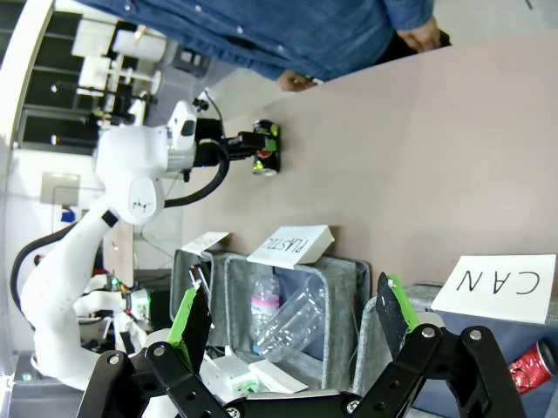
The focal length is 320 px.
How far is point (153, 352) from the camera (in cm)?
9.5
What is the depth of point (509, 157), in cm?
31.3
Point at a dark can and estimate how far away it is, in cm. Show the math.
Position in the image: (268, 157)
Edges: (266, 120), (266, 175)
Apparent size = 175 - 120 = 55 px
True size ≈ 11.7 cm
Distance from the camera = focal length * true size / apparent size = 320 * 11.7 / 55 = 68.1 cm
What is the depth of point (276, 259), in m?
0.506
